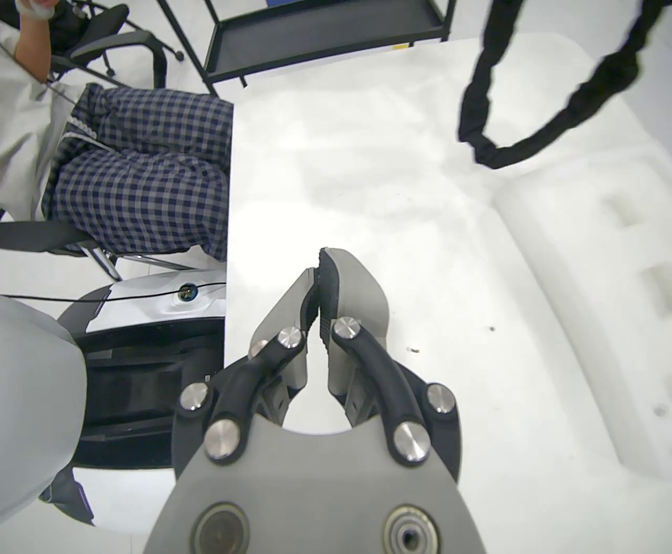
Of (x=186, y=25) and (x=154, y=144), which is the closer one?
(x=154, y=144)

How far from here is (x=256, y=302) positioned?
0.30 m

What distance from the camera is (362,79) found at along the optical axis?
1.336 feet

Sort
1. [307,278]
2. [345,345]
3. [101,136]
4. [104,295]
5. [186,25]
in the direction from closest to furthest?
[345,345]
[307,278]
[101,136]
[104,295]
[186,25]

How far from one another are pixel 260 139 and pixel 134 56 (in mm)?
2272

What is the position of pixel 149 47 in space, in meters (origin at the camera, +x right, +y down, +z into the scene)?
(-0.422, -0.526, 0.558)

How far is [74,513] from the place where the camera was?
482 millimetres

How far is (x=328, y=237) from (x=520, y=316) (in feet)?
0.76

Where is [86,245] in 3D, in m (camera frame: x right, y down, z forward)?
(-0.458, -0.039, 0.461)

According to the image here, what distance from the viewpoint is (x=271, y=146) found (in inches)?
15.13

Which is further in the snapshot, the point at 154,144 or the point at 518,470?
the point at 154,144

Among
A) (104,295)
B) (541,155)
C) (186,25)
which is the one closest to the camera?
(541,155)

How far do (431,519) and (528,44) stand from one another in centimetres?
62.8

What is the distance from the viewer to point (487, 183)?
1.007 ft

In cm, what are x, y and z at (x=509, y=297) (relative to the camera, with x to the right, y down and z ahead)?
(20.0, 3.4, 25.9)

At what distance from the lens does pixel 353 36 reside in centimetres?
77.6

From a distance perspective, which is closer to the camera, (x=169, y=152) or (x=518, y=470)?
(x=518, y=470)

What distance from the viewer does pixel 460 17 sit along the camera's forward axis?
4.330 feet

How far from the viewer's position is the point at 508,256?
0.27 meters

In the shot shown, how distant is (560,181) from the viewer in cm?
26.0

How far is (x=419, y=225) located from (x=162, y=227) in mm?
454

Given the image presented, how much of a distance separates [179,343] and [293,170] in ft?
1.77

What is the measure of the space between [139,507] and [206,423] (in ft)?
2.32
